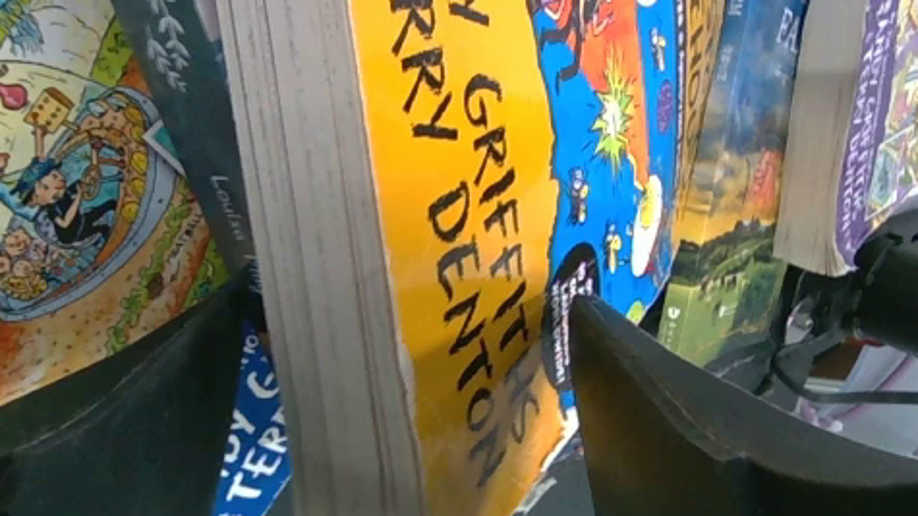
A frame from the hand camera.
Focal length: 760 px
Centering the tool tip on the book at column 899, row 41 calls for a sideways translation of two hundred four millimetres to the right.
The forward distance from the fingertips along the tool axis to the book at column 899, row 41 is one hundred eighty-two millimetres.
